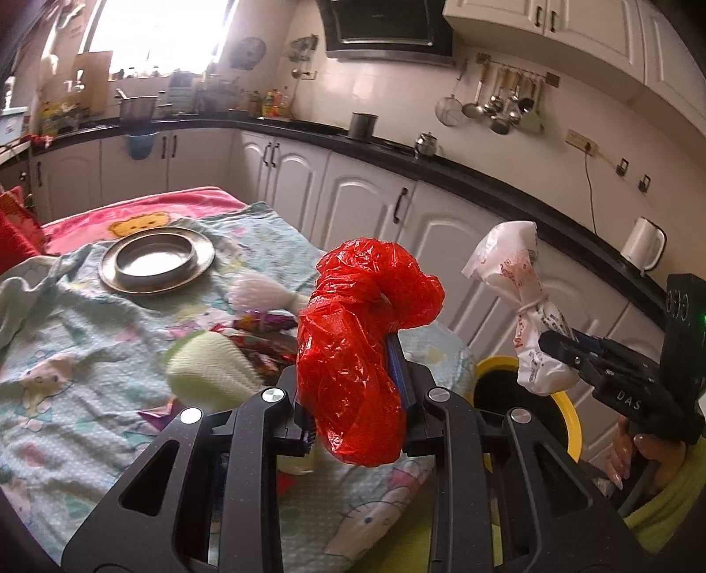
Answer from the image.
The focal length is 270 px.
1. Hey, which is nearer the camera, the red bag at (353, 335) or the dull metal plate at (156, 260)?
red bag
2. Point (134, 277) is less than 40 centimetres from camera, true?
Yep.
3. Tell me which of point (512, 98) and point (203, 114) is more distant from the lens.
point (203, 114)
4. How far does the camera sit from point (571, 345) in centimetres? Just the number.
14.7
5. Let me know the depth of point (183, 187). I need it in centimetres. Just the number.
129.8
